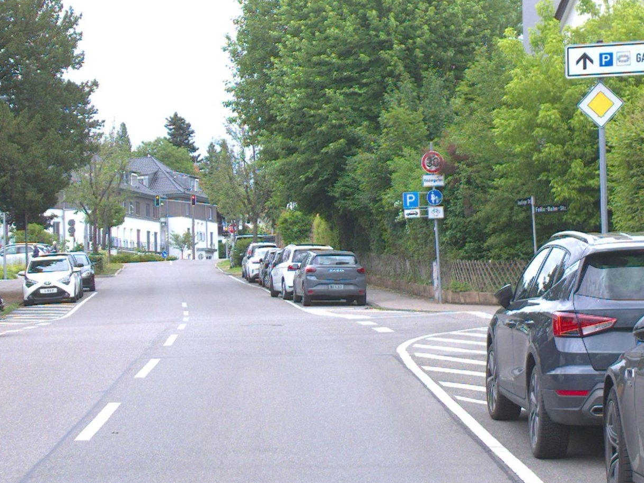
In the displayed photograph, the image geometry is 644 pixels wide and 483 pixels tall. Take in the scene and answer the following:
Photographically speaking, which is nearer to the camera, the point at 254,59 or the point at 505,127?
the point at 505,127

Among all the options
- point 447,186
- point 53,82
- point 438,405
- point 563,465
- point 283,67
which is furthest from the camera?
point 283,67

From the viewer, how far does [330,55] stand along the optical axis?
210ft

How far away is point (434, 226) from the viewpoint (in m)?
52.4

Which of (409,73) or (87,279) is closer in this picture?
(87,279)

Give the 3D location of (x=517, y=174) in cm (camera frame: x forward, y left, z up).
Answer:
(4778, -513, 175)

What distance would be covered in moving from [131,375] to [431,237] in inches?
1357

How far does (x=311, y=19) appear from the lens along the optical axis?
64553 mm

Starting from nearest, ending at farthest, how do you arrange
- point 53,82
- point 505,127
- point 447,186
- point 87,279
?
1. point 505,127
2. point 447,186
3. point 87,279
4. point 53,82

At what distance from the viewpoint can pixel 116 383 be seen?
62.1 feet

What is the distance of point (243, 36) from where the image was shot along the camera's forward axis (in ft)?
236

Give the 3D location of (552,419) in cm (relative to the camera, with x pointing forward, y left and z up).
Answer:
(1225, -155, -119)

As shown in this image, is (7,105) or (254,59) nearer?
(7,105)

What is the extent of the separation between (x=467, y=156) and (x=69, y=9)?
60.9ft

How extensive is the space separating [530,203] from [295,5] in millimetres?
24234

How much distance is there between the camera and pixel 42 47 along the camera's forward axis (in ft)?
200

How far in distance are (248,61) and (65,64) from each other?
37.1ft

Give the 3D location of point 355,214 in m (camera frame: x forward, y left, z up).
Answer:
(74.14, -1.39, 1.08)

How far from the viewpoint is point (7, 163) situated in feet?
197

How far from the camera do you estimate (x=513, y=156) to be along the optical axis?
1876 inches

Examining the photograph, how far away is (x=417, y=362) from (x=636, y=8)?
26244 mm

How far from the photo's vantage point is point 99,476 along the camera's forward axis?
11596mm

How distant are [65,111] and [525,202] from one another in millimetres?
20213
